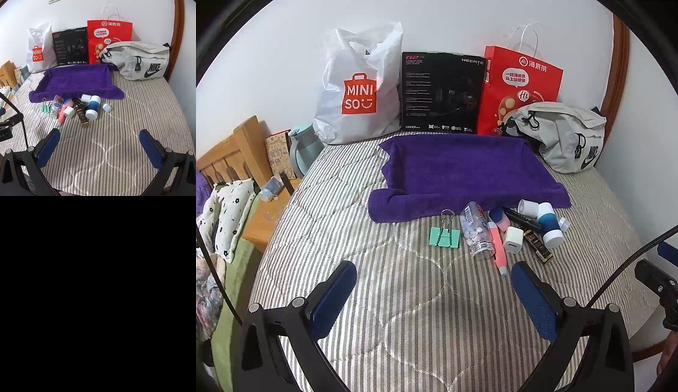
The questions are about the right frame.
**What distance is the black headset box at [442, 93] from the camera at? Say it as you would aloud.**
forty-one centimetres

**Camera-to-pink tube at [497, 246] range? Say it as you would aloud.**
twenty-five centimetres

**How far is the point at [557, 194] from where the picture was taken? Say it as you would aloud.**
thirty-one centimetres

